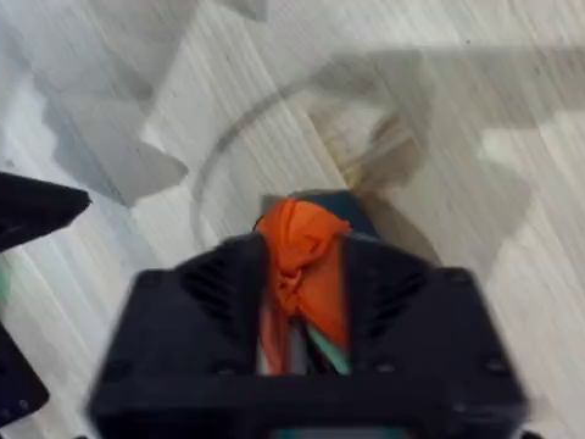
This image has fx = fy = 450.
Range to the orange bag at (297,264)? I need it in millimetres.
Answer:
212mm
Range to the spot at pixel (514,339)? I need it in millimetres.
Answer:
269mm
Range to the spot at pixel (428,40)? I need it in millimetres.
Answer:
237mm
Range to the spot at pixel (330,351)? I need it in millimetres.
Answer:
206mm
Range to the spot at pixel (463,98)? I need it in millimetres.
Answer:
240mm
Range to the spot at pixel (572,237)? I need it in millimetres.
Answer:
247mm
